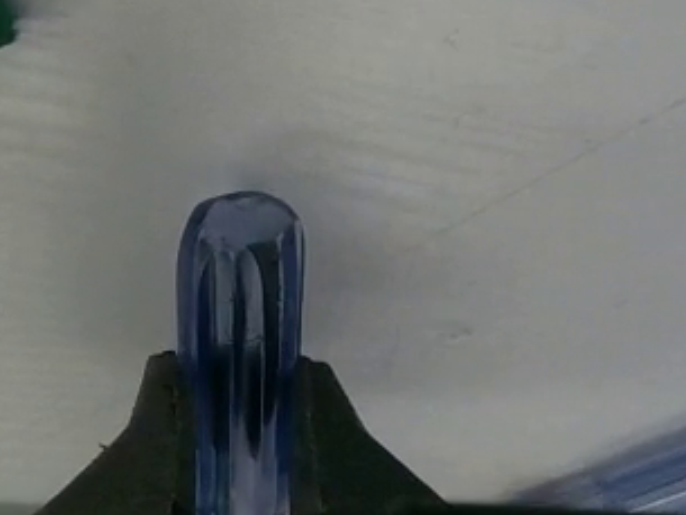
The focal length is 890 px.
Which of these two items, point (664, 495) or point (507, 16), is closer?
point (507, 16)

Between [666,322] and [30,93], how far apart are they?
12.2 cm

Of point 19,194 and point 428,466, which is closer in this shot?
point 19,194

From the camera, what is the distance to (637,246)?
0.533ft

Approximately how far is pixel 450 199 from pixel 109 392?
7.1cm

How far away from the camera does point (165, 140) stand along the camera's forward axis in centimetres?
13.8

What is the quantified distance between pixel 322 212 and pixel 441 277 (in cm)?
2.6

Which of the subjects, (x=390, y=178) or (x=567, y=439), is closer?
(x=390, y=178)

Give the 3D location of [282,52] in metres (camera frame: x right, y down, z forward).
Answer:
(-0.009, -0.031, 0.134)

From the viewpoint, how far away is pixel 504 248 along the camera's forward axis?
0.519ft

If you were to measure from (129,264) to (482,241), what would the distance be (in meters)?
0.06

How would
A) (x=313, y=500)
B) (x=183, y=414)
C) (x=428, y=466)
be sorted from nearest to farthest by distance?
(x=313, y=500) < (x=183, y=414) < (x=428, y=466)

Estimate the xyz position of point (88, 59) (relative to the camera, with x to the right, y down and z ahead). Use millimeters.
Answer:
(-38, -30, 130)

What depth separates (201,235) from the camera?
131mm

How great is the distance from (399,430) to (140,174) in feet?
0.24

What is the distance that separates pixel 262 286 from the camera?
0.13 m

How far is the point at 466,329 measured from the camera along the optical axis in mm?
165

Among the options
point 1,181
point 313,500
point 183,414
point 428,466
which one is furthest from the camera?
point 428,466

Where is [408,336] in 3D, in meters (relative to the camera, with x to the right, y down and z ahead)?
(0.012, 0.014, 0.164)

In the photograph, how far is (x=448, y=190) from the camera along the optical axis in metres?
0.15

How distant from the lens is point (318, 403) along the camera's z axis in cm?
11.8

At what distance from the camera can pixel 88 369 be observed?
6.18 inches

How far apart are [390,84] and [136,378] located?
70 mm
